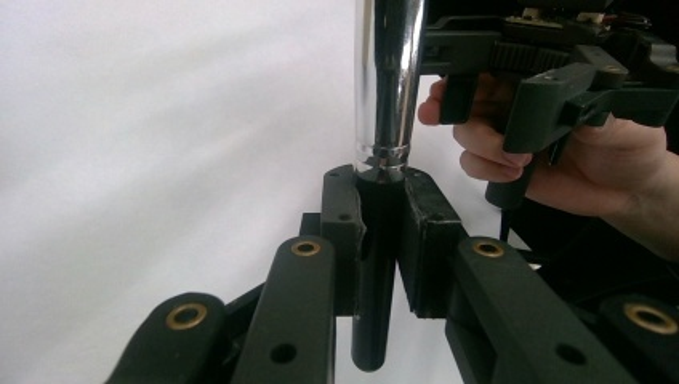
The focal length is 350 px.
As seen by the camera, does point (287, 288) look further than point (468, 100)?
No

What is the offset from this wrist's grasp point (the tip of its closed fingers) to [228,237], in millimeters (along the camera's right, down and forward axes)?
(-69, 22, 73)

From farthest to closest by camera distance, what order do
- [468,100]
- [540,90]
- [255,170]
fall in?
[255,170], [468,100], [540,90]

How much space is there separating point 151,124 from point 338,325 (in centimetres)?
15.4

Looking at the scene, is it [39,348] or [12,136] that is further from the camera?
[12,136]

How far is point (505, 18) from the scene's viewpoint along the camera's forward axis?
0.623 feet

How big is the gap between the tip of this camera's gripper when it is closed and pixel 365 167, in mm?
21

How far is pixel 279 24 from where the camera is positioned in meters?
0.318

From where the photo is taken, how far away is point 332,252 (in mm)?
73

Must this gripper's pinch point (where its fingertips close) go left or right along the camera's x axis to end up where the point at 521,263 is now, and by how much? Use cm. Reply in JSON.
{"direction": "right", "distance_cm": 2.6}

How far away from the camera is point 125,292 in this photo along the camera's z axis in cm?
14.6

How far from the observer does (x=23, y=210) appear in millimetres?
140

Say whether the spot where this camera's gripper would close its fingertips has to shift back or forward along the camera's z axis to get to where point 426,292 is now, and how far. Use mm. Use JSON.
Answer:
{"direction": "back", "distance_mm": 30}

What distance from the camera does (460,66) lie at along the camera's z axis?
18.2 centimetres

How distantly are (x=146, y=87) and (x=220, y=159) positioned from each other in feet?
0.198

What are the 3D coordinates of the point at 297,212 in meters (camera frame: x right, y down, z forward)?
(-0.027, 0.012, 0.220)

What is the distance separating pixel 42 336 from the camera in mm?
124

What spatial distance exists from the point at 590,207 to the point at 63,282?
313mm

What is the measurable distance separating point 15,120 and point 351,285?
17.5 centimetres

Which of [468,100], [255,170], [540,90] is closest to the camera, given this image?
[540,90]

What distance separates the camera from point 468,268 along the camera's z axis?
68 mm

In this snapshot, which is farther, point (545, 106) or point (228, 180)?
point (228, 180)

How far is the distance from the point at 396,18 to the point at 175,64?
0.650 ft

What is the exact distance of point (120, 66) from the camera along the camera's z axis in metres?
0.202

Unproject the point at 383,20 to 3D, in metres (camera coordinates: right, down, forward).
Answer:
(0.009, -0.037, 0.075)

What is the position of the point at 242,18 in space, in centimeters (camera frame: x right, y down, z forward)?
(-8.2, -14.7, 29.1)

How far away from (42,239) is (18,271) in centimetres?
1.4
